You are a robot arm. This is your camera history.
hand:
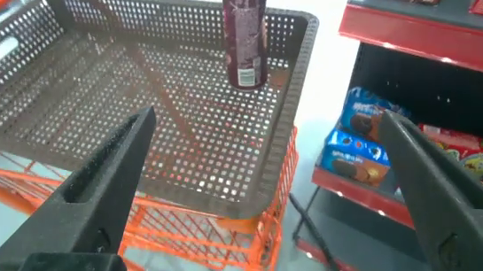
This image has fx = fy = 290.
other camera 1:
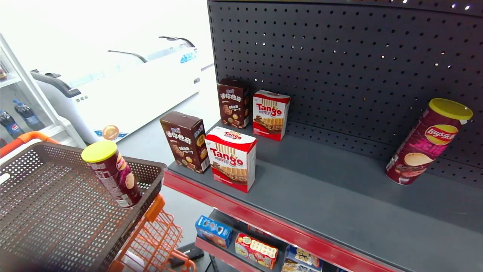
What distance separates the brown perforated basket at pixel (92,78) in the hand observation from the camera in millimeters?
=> 499 mm
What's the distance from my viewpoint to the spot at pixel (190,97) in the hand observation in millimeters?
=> 457 mm
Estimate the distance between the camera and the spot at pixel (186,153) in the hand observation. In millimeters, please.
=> 393 mm
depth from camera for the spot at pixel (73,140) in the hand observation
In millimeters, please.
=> 418 mm
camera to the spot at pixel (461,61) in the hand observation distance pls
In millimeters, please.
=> 329 mm
